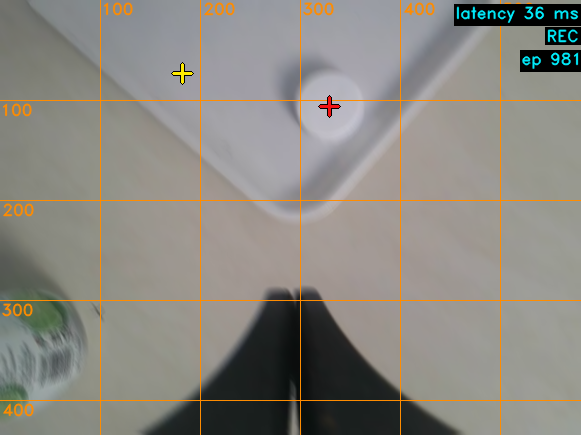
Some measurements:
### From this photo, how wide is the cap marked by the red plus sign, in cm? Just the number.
4.1

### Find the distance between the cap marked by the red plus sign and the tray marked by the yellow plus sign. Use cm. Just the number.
9.9

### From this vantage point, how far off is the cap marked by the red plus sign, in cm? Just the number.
26.9

